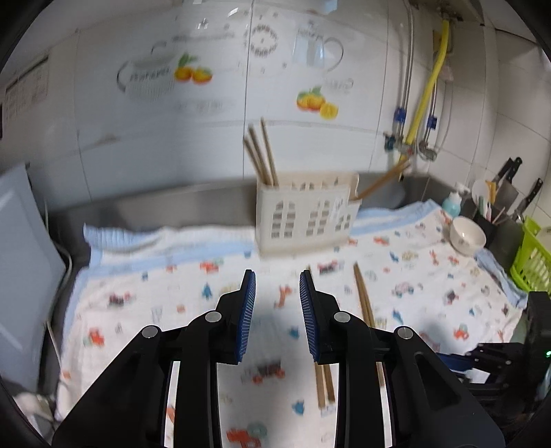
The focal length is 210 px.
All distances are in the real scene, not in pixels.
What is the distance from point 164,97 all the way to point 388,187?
588 mm

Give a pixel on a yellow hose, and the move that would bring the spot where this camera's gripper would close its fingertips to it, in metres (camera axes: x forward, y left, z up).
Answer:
(427, 93), offset (0.236, -0.387, 0.368)

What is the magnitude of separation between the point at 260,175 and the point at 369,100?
0.34 metres

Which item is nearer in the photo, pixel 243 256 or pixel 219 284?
pixel 219 284

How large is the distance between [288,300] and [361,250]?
204mm

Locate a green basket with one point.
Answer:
[532, 262]

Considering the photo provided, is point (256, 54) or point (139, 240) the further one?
point (139, 240)

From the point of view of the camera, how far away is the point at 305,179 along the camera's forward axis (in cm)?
38.1

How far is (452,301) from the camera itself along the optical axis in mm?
296

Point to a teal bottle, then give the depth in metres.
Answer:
[453, 203], 0.480 metres

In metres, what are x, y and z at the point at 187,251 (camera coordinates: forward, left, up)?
(0.374, 0.169, -0.053)

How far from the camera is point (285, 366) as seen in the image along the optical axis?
0.22 m

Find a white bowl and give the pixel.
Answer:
[467,236]

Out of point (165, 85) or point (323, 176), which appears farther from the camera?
point (323, 176)

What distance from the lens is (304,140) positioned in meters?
0.41

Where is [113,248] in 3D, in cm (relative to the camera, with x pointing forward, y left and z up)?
(31.2, 31.0, -4.8)

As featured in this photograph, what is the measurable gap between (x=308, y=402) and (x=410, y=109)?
2.224 feet

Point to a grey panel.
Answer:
[24,262]

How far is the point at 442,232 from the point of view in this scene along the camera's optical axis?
496 mm

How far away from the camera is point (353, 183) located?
1.295 ft

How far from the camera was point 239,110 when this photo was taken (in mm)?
336

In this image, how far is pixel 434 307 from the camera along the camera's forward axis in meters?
0.29
